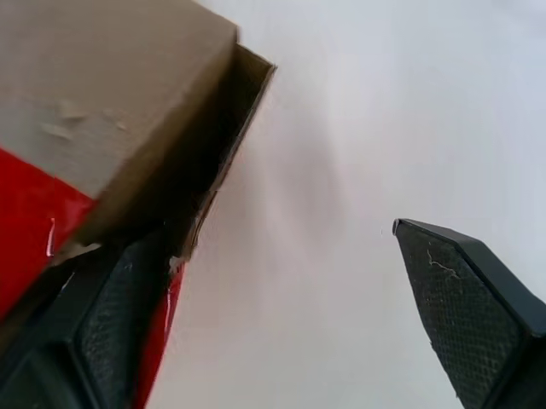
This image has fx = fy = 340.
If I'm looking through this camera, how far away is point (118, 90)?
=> Depth: 3.1 inches.
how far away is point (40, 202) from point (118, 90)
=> That's roughly 1.2 inches.
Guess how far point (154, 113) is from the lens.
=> The depth is 3.1 inches.
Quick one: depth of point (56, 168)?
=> Point (56, 168) sits about 2.8 inches away.
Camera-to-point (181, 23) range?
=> Its depth is about 3.4 inches.
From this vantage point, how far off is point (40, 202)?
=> Roughly 2.6 inches.
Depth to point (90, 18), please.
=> That's 3.2 inches.
